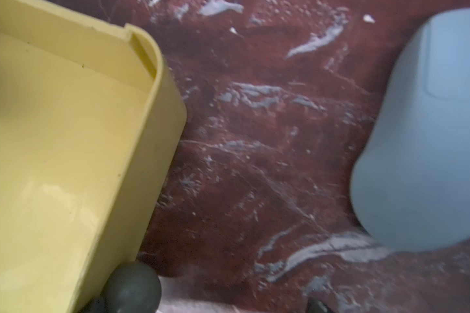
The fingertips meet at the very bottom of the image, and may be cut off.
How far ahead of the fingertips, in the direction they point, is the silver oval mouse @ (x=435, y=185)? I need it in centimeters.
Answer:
2.1
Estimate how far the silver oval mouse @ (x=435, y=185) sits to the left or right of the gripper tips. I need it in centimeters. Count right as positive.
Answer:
+9.8
